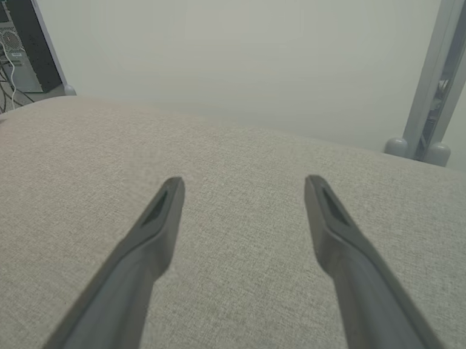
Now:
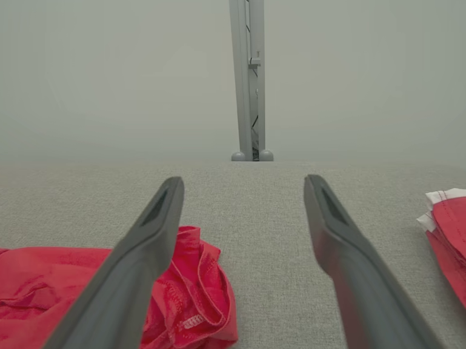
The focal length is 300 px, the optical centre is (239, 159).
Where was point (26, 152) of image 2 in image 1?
[152, 89]
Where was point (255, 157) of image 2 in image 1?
[419, 150]
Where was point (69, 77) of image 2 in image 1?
[208, 6]
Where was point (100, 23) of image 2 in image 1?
out of view
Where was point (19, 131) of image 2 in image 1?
[147, 65]
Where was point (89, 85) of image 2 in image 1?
[228, 18]
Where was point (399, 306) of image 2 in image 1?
on the gripper
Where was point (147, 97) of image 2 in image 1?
[296, 42]
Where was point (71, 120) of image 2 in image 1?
[201, 61]
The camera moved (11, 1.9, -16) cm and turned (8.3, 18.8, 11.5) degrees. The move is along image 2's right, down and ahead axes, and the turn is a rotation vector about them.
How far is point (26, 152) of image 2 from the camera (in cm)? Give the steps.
Same point in image 1: (152, 89)
Lens distortion: small
Without the rotation = (152, 89) rotated by (-8.3, -18.8, -11.5) degrees = (22, 158)
Disparity in y = 158 − 152 = 6 px, too small to triangulate
Depth ≈ 86.8 cm
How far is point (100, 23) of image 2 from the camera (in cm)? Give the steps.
Same point in image 1: out of view, so can't triangulate
Depth ≈ 69.4 cm
